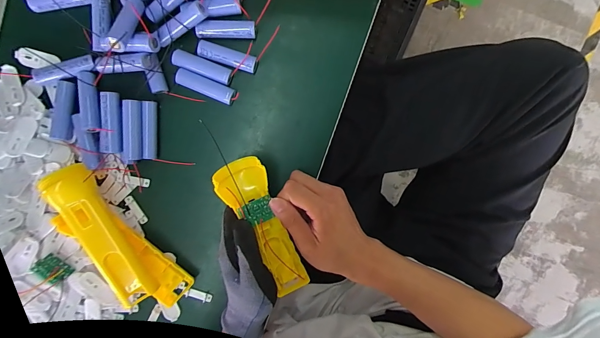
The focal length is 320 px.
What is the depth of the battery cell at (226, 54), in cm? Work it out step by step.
Edges: (197, 46), (255, 65)
Actual size: about 7.0 cm
Size in the image = sqrt((255 - 197)^2 + (65 - 46)^2) = 61 px
Distance = focal length * actual size / size in the image = 320 * 7.0 / 61 = 36.7 cm
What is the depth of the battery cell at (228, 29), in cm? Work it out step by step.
Edges: (194, 29), (255, 29)
Actual size: about 6.9 cm
Size in the image = 255 - 194 = 61 px
Distance = focal length * actual size / size in the image = 320 * 6.9 / 61 = 36.2 cm
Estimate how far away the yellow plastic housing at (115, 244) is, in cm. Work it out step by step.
Edges: (46, 175), (171, 306)
Actual size: about 19.8 cm
Size in the image = sqrt((171 - 46)^2 + (306 - 175)^2) = 181 px
Distance = focal length * actual size / size in the image = 320 * 19.8 / 181 = 35.0 cm
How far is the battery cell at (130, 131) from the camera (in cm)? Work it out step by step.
Edges: (132, 100), (131, 163)
Actual size: about 6.9 cm
Size in the image = sqrt((132 - 131)^2 + (163 - 100)^2) = 63 px
Distance = focal length * actual size / size in the image = 320 * 6.9 / 63 = 35.0 cm
